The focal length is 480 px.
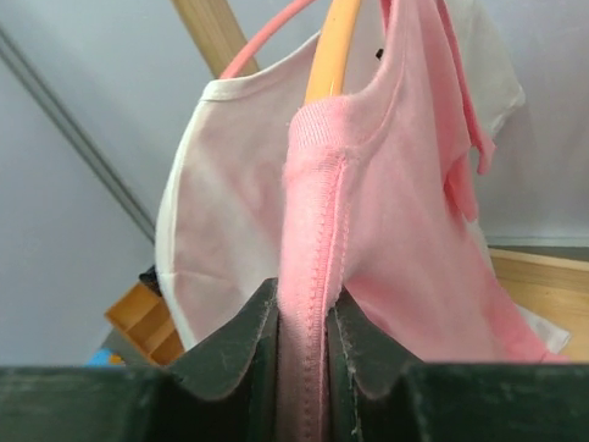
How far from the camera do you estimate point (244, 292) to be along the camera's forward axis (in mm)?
377

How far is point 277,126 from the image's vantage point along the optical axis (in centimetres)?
35.4

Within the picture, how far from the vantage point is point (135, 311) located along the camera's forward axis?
0.886 metres

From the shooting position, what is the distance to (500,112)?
55.6 centimetres

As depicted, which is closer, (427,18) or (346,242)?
(346,242)

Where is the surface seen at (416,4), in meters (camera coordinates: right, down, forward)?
(0.058, -0.103, 0.228)

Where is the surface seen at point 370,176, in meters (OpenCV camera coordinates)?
(0.025, -0.014, 0.155)

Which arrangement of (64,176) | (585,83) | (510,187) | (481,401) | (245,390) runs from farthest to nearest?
(64,176), (510,187), (585,83), (245,390), (481,401)

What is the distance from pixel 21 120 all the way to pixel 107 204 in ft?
0.748

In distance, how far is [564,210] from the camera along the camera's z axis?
2.265 ft

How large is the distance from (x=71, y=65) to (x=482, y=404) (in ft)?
3.005

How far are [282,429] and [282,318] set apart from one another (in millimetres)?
25

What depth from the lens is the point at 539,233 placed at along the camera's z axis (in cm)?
74.0

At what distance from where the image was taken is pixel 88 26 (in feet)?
2.438

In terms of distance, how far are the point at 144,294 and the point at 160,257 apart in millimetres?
591

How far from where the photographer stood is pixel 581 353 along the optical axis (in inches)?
22.71

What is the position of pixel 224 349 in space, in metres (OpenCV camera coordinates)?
(-0.013, 0.024, 0.089)

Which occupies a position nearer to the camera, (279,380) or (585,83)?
(279,380)

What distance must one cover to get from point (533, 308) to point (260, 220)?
46.7 cm

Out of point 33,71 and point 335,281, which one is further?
point 33,71

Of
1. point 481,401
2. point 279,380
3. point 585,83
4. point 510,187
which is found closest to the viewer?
point 481,401

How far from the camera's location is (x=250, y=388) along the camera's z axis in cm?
6.9

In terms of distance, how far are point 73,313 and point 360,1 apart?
0.914 m
